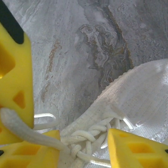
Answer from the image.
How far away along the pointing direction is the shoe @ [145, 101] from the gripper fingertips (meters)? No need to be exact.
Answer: The shoe @ [145, 101]: 0.06 m.
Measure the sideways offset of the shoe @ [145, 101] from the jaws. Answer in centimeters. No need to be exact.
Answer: Just about 7 cm to the right.
